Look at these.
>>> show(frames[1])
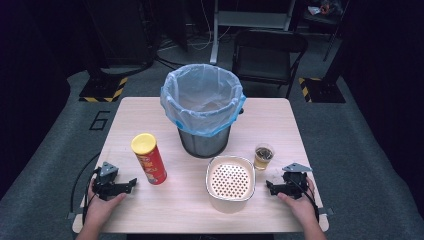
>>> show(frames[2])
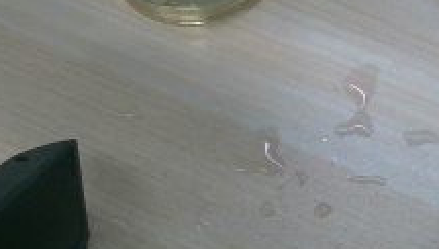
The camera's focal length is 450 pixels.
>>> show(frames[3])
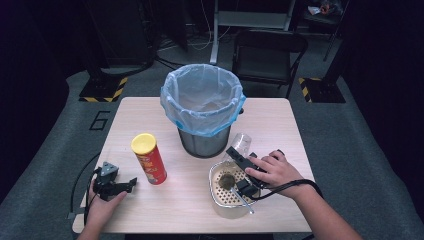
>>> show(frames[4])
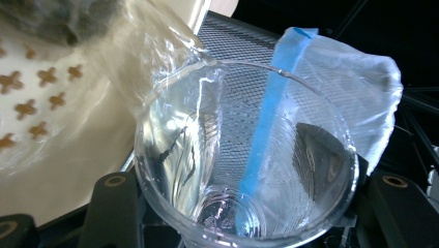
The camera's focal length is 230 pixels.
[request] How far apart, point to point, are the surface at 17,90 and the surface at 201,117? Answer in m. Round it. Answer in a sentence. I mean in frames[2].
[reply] A straight line from the surface at 17,90 to the surface at 201,117 would be 0.05 m long.
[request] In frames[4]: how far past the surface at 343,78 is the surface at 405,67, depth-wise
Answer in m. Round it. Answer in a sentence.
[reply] The depth gap between the surface at 343,78 and the farther surface at 405,67 is 0.96 m.
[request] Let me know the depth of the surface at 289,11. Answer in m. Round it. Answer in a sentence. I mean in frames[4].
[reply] The camera sees the surface at 289,11 at a depth of 1.37 m.
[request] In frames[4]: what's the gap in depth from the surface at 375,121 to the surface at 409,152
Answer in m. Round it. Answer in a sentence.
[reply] Compared with the surface at 375,121, the surface at 409,152 is farther from the lens by 0.77 m.
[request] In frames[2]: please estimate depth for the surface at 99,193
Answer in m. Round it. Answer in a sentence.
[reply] The distance between the lens and the surface at 99,193 is 0.11 m.
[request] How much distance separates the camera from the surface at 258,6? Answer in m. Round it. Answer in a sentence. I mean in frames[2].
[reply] The distance from the camera to the surface at 258,6 is 0.13 m.
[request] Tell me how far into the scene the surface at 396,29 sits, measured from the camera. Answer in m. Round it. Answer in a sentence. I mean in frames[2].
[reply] As far as I can tell, the surface at 396,29 is 0.12 m from the camera.
